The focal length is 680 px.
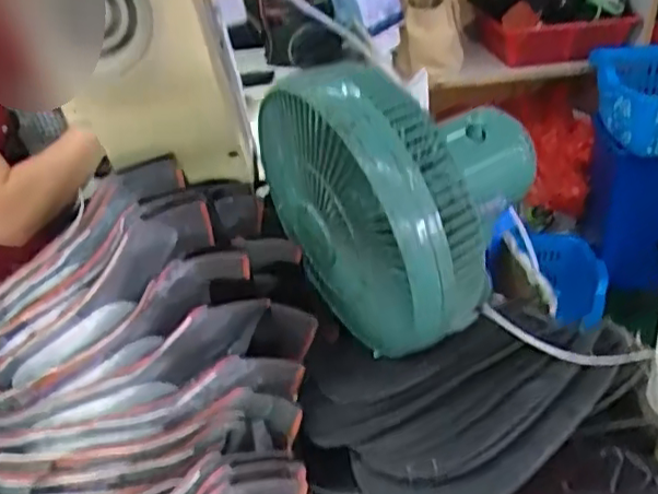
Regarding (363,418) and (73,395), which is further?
(73,395)

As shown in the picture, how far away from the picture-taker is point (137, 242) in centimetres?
58.3

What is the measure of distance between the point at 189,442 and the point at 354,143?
257mm

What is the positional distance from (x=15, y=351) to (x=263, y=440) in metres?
0.243

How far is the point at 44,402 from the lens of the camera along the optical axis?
55.6 cm

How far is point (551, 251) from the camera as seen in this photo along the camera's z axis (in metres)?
1.951

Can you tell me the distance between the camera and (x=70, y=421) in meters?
0.531

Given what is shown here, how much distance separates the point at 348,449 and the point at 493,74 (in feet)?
5.671

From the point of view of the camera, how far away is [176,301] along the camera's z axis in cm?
56.4

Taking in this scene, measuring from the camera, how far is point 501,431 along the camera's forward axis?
1.419ft

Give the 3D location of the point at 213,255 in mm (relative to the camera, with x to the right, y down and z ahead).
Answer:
(-94, 7, 552)

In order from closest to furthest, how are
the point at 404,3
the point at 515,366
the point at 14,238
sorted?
the point at 515,366 < the point at 14,238 < the point at 404,3

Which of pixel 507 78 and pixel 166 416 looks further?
pixel 507 78

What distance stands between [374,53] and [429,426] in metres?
1.565

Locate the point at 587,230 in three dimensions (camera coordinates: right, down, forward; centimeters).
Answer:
(77.9, -5.1, 204.3)

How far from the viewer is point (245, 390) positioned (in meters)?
0.542

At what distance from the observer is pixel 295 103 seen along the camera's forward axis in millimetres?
497

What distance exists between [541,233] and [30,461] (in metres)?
1.782

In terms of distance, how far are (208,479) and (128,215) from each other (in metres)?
0.245

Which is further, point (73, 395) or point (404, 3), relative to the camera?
point (404, 3)

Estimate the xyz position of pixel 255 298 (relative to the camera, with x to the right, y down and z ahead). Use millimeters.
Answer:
(-62, 44, 572)

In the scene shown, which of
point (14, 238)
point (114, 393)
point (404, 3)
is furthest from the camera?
point (404, 3)

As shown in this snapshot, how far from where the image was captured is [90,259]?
22.91 inches
